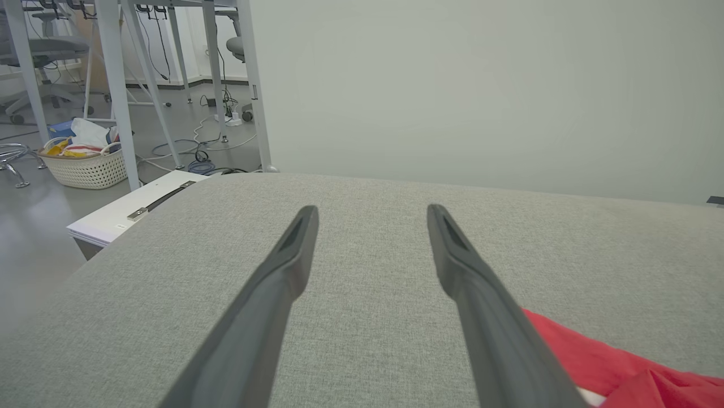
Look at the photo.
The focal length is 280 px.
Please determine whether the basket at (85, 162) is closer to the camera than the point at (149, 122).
yes
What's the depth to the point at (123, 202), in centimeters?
I'd say 72.7 cm.
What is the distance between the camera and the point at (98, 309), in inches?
9.5 in or so.
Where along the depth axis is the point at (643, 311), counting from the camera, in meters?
I'd estimate 0.248 m.
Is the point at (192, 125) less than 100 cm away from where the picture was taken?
no
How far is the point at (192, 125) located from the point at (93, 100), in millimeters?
I get 1099 mm.
